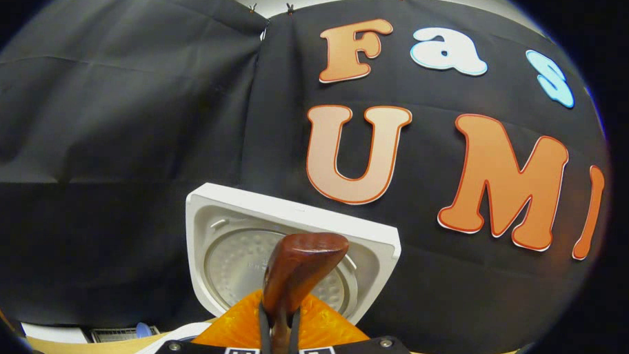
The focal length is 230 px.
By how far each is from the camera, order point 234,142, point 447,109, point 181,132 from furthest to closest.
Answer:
point 234,142 → point 181,132 → point 447,109

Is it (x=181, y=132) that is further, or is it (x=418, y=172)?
(x=181, y=132)

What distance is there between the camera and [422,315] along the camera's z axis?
424 mm

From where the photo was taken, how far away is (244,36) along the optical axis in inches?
28.65

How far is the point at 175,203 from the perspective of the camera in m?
0.69

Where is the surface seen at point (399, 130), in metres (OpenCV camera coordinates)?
(0.208, -0.126, 0.497)

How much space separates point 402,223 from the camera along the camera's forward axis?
0.48 m

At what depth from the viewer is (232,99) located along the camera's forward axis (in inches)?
28.68

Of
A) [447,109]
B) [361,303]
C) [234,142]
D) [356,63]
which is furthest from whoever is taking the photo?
[234,142]

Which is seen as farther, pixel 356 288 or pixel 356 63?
pixel 356 63

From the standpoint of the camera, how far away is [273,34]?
0.70 metres

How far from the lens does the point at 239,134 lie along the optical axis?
0.75 metres

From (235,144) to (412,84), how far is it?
620 mm

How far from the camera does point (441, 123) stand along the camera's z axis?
45.5cm

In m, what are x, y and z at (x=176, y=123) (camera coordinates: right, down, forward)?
(-0.457, -0.217, 0.625)

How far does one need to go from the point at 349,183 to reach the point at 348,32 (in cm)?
54.0

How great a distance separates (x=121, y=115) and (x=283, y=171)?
55.8 cm

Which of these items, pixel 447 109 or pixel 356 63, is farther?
pixel 356 63

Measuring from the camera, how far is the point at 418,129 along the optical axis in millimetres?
481

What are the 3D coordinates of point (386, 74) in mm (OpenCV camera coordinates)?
(205, -311, 517)

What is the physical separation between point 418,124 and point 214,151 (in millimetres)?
669

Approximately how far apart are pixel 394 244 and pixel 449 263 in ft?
1.32

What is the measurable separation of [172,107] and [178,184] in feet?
1.04
